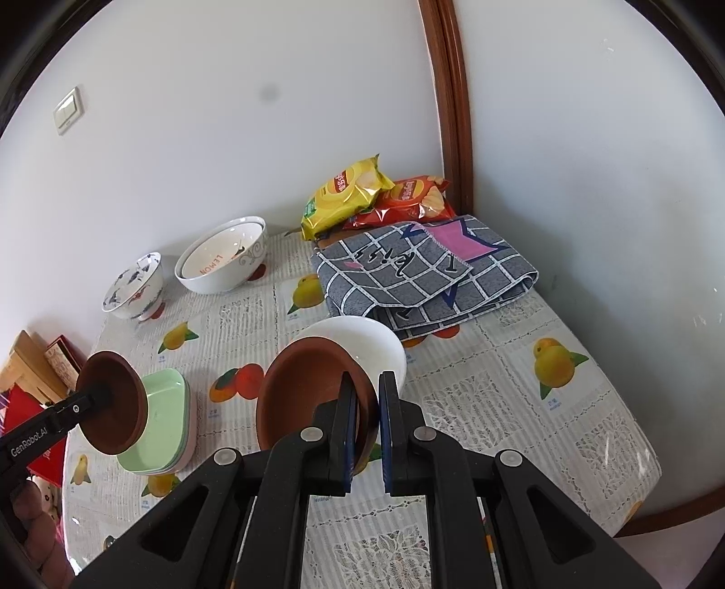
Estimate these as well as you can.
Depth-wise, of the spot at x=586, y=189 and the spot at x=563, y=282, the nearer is the spot at x=586, y=189.
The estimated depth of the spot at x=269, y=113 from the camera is 42.5cm.
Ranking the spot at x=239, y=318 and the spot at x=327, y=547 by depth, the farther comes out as the spot at x=239, y=318.
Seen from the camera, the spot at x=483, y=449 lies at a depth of 22.1cm.
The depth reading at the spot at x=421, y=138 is 54.5cm.
